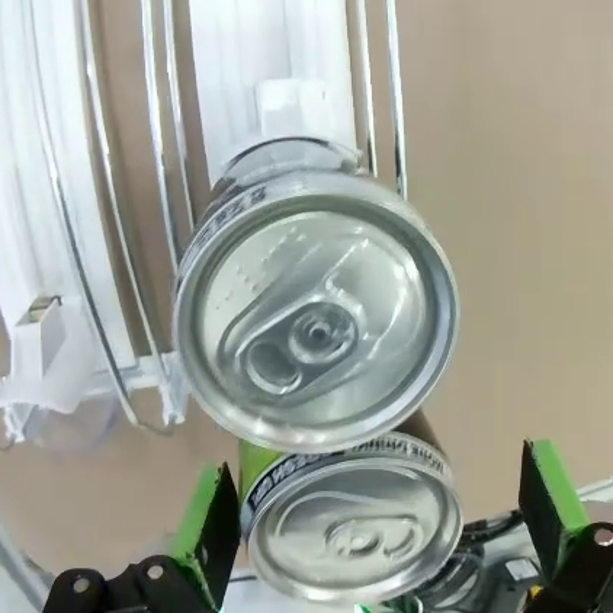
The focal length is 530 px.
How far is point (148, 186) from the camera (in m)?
0.222
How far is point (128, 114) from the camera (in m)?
0.208
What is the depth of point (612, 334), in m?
0.304
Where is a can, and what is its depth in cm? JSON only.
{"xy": [317, 292], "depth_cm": 9.7}
